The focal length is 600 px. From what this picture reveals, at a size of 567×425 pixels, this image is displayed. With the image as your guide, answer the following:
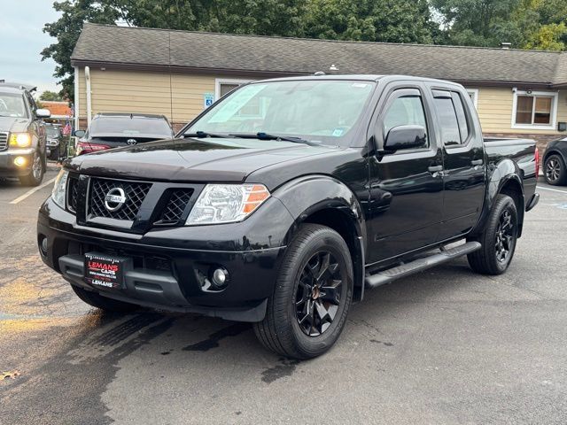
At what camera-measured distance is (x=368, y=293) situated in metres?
5.35

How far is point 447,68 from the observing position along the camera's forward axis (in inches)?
863

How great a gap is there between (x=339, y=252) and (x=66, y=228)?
1697 mm

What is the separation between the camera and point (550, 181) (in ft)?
50.1

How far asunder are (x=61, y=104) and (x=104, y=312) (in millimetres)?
79751

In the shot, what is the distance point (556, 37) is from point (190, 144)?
39.3 m

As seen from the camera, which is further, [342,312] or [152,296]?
[342,312]

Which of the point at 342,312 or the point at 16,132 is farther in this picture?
the point at 16,132

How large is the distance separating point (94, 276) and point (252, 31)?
2883cm

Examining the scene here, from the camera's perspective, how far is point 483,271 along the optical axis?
237 inches

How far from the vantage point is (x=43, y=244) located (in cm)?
399

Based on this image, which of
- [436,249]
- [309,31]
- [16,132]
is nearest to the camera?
[436,249]

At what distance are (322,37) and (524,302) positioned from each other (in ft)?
96.9

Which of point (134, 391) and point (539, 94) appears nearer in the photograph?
point (134, 391)

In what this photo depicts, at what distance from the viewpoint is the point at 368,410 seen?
10.3 ft

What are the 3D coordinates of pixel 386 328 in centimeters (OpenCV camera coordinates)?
(76, 85, 443)

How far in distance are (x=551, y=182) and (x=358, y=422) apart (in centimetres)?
1391

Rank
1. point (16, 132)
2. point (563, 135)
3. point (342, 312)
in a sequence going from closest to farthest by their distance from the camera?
point (342, 312), point (16, 132), point (563, 135)

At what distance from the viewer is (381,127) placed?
4.35m

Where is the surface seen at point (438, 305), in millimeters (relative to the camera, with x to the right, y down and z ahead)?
(1302, 783, 5043)

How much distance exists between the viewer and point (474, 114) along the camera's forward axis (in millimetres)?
5664

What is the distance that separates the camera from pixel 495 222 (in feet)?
19.0

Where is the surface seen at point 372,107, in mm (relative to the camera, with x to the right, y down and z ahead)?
(639, -754, 4324)
